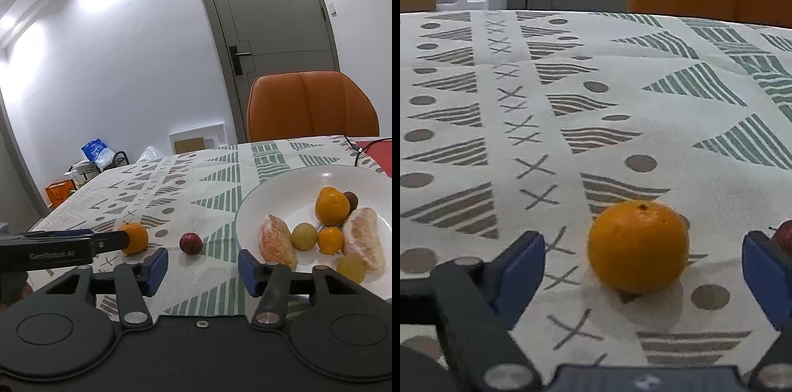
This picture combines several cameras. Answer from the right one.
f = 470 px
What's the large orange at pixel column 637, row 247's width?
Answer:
4.3 cm
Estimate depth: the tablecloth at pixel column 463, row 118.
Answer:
27.4 cm
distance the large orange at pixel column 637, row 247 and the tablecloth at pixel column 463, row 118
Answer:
15.3 cm
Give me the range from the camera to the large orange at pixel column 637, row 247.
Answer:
18.1 cm
